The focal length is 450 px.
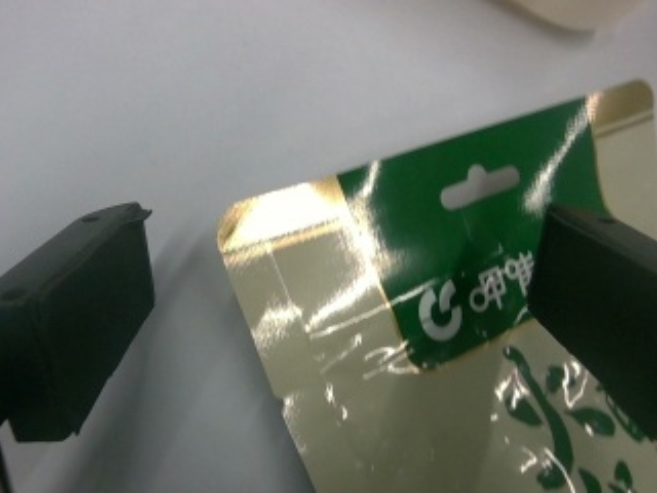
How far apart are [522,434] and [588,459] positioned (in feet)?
0.072

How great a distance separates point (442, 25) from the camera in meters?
0.154

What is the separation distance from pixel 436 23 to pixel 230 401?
138 mm

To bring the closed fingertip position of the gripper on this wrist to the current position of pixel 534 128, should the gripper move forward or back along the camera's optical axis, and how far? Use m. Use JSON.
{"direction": "forward", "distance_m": 0.032}

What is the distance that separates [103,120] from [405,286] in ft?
0.281

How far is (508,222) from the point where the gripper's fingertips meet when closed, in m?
0.044

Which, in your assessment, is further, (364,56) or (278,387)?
(364,56)

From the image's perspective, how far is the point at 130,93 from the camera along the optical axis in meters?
0.116

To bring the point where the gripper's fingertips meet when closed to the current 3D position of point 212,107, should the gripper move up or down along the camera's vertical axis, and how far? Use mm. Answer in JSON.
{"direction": "up", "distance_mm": 33}

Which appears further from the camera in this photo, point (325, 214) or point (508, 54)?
point (508, 54)

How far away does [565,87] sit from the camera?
0.507 feet

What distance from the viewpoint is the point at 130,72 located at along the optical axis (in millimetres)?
119

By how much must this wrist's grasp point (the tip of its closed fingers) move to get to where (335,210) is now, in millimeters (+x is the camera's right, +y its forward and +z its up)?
(0, 0, 4)

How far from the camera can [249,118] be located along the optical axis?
12.1 centimetres

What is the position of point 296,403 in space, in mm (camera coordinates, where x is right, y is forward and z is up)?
(-7, 93, -33)

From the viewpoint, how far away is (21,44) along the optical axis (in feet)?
0.378

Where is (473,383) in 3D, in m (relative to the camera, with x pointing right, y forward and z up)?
(0.031, 0.097, -0.029)

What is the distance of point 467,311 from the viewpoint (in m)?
0.102

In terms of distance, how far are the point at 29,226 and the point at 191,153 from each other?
1.59 inches

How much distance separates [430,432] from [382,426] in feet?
0.037

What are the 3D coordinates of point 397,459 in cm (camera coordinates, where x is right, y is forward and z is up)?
(1.5, 9.5, -4.5)

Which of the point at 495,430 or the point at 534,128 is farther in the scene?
the point at 534,128

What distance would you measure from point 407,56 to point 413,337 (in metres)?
0.092

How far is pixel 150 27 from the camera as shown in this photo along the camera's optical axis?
0.416 ft

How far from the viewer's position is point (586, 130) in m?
0.146
